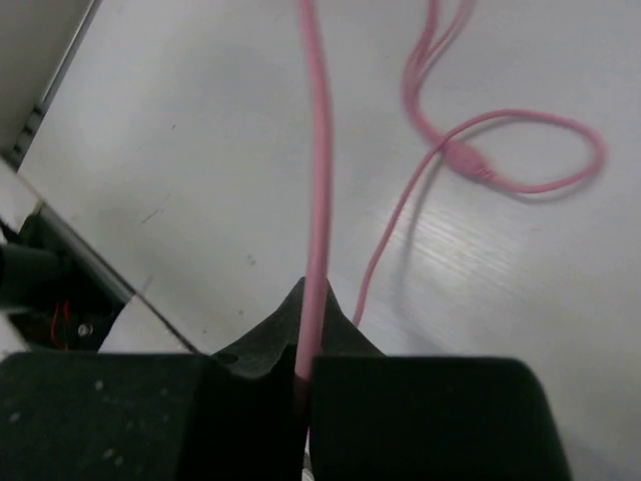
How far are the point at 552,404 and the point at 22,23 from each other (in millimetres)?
694

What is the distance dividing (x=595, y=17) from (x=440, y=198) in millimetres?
135

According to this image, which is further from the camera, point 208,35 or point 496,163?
point 208,35

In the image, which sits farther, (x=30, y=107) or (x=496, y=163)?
(x=30, y=107)

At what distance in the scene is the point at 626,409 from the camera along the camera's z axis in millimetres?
185

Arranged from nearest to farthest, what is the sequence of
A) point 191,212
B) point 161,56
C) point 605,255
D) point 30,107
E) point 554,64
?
1. point 605,255
2. point 554,64
3. point 191,212
4. point 161,56
5. point 30,107

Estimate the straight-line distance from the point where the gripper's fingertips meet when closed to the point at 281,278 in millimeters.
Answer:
139

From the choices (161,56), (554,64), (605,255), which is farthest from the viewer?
(161,56)

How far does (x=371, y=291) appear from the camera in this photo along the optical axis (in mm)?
253

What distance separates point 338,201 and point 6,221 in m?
0.429

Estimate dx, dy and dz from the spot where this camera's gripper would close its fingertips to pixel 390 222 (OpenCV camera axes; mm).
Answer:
(45, -29, 107)

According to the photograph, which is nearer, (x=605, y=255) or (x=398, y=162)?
(x=605, y=255)

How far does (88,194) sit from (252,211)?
0.221 meters

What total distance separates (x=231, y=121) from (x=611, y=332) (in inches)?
12.03

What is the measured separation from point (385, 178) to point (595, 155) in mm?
120

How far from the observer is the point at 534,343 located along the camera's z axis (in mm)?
207

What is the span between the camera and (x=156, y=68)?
1.318ft

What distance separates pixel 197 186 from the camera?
1.120 ft

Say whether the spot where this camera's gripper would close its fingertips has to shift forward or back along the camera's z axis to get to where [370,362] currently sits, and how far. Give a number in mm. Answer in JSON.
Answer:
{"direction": "back", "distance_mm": 115}

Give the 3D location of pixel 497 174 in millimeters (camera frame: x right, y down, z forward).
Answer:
(100, -37, 233)

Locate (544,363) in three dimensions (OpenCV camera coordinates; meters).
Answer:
(0.112, 0.066, 0.203)

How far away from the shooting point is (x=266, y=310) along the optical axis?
285mm

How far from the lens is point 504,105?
0.238 meters

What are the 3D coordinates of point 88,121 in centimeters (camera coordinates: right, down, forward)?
(-27.1, -13.0, 43.8)

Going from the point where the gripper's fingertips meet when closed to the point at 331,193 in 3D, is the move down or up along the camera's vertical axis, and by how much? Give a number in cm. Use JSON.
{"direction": "up", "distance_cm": 5.0}

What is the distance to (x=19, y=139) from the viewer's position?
53.5 cm

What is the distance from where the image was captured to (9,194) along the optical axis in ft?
1.541
